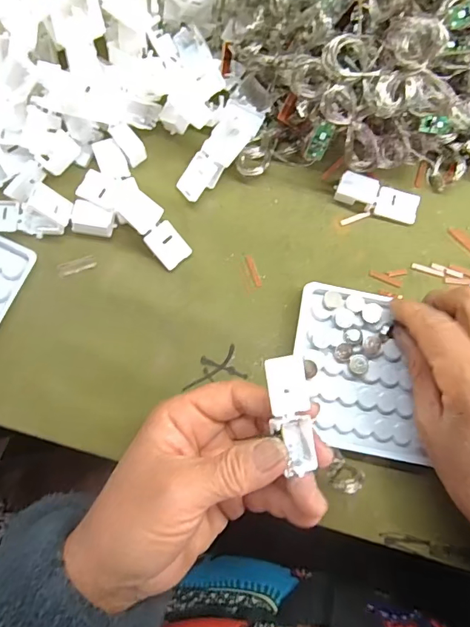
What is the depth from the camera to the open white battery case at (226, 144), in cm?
29.3
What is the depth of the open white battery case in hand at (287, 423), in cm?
22.3
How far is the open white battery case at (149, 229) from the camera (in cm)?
28.9
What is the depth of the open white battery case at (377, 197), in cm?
29.7
